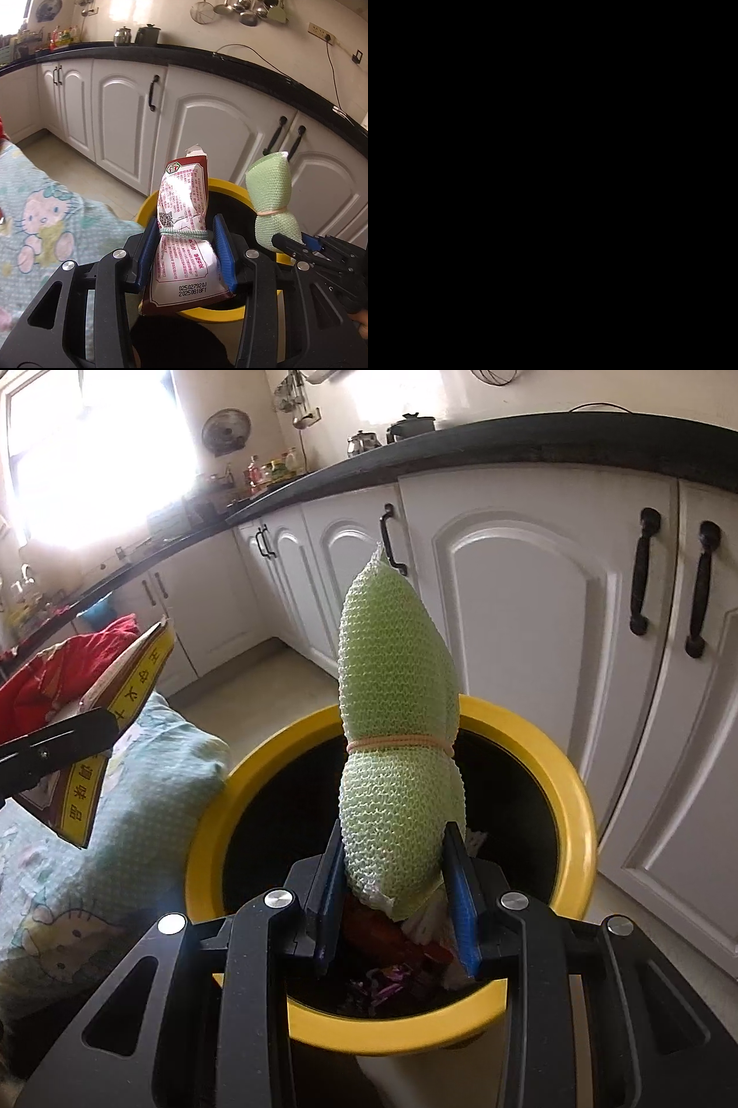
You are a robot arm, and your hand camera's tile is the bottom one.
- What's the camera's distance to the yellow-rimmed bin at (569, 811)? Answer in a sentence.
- The depth is 7.2in.
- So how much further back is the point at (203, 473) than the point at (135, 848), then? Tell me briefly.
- 48.2in.
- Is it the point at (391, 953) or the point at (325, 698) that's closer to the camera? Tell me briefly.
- The point at (391, 953), it seems.
